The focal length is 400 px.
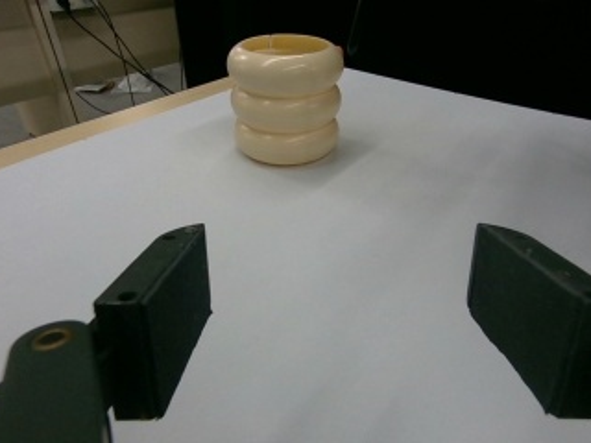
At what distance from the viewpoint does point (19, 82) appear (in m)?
1.50

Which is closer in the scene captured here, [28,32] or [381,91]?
[381,91]

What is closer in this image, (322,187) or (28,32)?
(322,187)

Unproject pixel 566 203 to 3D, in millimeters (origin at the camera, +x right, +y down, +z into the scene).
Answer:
(234, -15, 337)

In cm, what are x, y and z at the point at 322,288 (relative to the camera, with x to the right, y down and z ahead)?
(1.7, 4.3, 25.7)

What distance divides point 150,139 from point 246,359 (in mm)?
297

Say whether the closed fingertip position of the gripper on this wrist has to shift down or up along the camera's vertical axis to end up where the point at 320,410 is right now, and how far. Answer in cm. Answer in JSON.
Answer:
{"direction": "down", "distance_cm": 8.4}

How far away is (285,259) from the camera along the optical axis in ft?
0.92

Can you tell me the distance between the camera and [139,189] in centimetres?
35.2

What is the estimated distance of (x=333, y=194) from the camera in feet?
1.14

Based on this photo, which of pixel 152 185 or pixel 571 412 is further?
pixel 152 185

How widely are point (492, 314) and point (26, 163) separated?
0.43 m

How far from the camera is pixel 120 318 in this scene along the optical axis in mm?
70

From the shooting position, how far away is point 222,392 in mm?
200

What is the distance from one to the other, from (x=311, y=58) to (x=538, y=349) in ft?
0.98

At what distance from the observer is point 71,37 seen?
147.2cm

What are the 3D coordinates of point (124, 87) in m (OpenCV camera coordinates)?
(-0.778, -0.611, 1.846)

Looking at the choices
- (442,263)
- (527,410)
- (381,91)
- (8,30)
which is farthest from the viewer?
(8,30)

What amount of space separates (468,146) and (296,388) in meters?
0.33

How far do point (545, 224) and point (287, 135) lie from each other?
228mm

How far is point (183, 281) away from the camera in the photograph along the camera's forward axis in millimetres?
89

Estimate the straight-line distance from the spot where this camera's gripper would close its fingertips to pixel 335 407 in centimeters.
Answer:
11.5

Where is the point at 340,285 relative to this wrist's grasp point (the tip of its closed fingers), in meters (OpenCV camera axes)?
(0.016, 0.034, 0.146)

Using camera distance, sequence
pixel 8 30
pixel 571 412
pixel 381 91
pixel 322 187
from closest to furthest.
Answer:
1. pixel 571 412
2. pixel 322 187
3. pixel 381 91
4. pixel 8 30

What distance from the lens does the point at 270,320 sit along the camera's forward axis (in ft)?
0.78

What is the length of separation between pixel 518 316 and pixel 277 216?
0.24m

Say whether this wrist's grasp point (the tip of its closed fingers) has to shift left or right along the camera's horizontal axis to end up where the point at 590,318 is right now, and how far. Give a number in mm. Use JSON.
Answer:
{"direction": "right", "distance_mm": 38}
